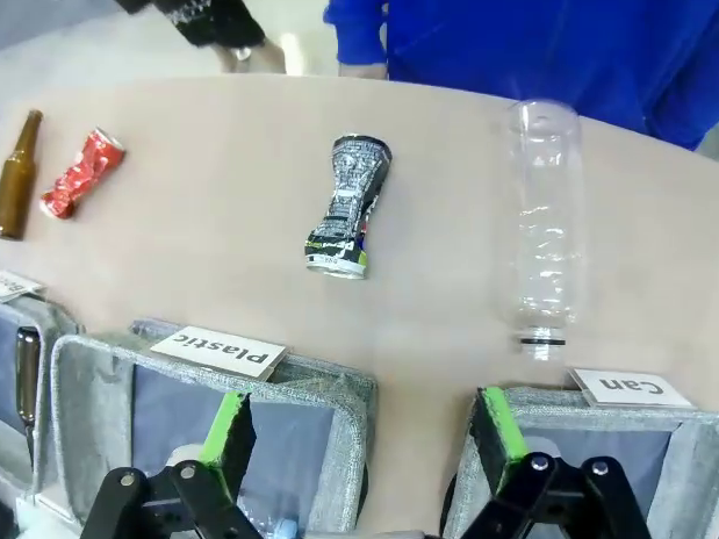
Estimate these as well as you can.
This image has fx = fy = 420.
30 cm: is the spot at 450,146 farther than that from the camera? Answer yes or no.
yes
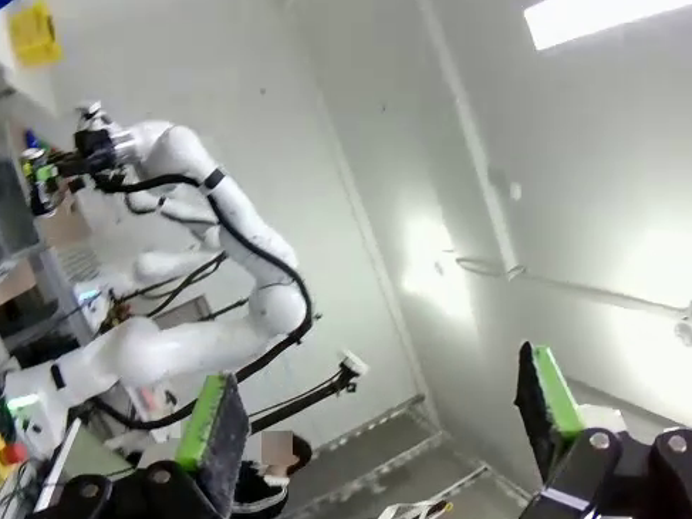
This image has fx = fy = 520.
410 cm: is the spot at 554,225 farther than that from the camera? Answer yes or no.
no
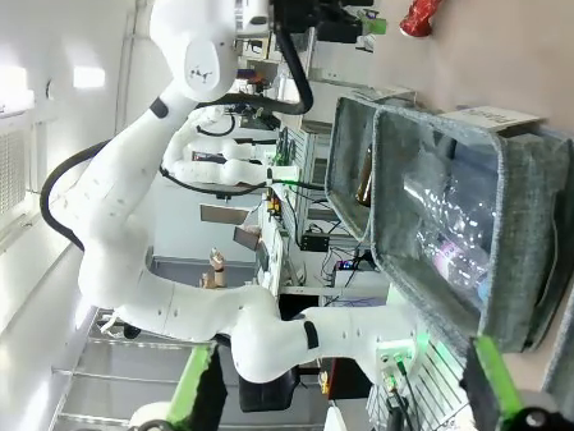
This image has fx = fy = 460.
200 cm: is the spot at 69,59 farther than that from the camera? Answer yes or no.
yes
